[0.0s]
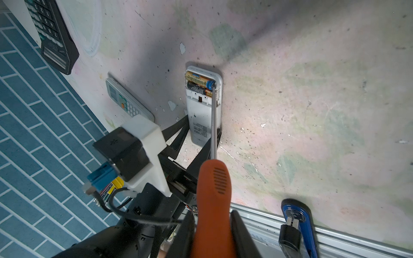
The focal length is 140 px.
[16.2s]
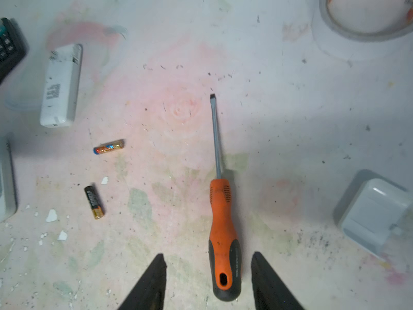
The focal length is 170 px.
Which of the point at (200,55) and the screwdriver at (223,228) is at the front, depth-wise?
the screwdriver at (223,228)
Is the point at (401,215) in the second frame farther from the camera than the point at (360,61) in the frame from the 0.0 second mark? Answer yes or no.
yes
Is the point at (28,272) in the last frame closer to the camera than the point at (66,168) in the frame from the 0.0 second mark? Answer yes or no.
yes
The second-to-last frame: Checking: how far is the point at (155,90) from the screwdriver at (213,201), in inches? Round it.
about 9in
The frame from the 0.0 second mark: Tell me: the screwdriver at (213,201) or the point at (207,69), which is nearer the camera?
the screwdriver at (213,201)
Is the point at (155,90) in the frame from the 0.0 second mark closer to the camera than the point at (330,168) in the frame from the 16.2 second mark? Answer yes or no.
no
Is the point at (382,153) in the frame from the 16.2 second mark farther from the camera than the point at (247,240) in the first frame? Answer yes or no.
yes
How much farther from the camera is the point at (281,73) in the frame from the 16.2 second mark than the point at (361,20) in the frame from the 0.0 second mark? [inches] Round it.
4in
